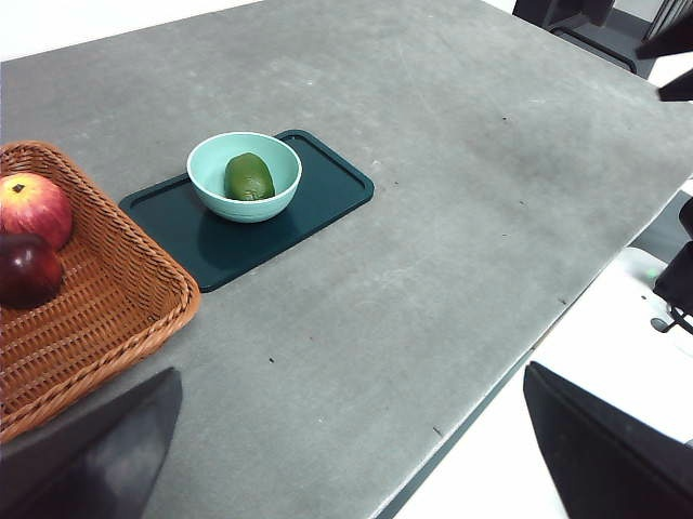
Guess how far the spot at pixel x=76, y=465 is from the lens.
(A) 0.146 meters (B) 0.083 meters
B
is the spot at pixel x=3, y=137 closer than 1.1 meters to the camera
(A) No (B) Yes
B
